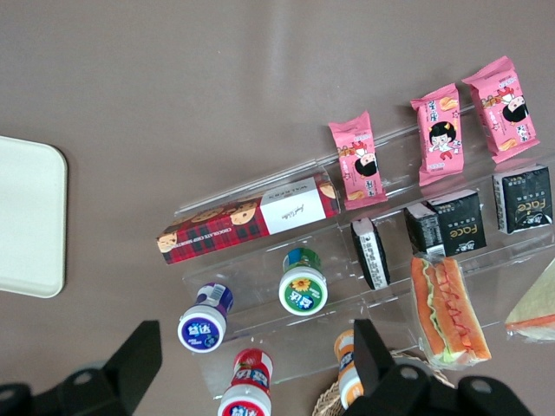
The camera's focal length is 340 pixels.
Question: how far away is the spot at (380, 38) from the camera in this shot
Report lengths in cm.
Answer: ~46.6 centimetres

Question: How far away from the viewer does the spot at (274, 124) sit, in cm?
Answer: ~50.0 centimetres

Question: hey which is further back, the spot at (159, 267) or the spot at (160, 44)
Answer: the spot at (159, 267)

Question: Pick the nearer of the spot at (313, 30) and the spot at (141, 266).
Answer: the spot at (313, 30)

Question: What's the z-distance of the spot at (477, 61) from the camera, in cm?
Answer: ~46.7 centimetres

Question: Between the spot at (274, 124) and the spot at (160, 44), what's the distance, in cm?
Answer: ~20.0 centimetres

